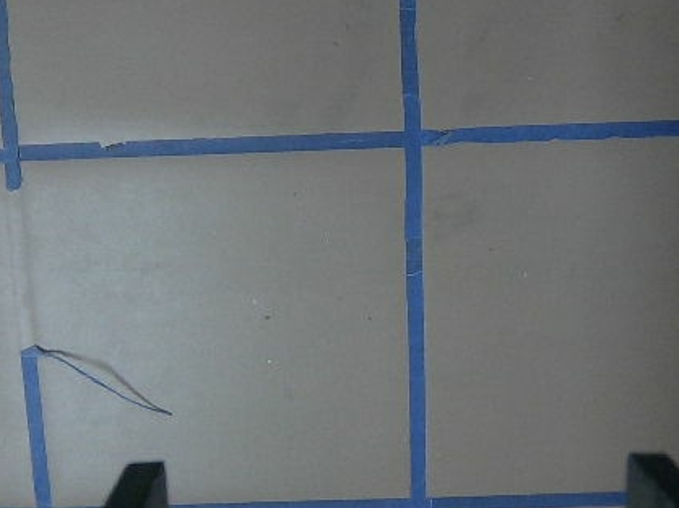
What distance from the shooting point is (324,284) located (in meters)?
0.477

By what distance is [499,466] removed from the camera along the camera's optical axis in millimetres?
503

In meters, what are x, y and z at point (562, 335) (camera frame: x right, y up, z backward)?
(0.141, -0.051, -0.483)

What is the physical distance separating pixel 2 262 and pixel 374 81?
0.845 feet

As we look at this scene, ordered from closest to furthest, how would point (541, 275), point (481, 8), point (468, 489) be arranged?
point (481, 8) < point (541, 275) < point (468, 489)

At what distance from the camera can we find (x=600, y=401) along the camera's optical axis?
1.617 ft

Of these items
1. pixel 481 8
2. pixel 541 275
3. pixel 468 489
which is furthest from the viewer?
pixel 468 489

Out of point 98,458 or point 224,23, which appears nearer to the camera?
point 224,23

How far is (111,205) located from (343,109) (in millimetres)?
155

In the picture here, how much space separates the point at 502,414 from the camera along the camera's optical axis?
0.495m

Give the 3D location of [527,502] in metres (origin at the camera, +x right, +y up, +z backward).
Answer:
(0.123, -0.163, -0.508)

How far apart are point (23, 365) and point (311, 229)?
205 mm

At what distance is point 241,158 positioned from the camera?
0.460m

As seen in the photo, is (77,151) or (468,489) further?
(468,489)

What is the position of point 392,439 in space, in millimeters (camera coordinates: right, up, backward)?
(34, -120, -499)

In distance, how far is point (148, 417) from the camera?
0.496m

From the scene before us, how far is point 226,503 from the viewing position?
0.510 metres

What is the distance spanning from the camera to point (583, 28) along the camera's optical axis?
0.442 m

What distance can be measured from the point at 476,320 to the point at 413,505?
5.19 inches

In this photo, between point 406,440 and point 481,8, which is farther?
point 406,440

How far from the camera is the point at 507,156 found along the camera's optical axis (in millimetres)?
459

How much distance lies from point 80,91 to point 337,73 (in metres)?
0.155

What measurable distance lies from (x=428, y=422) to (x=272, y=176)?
18.8 centimetres
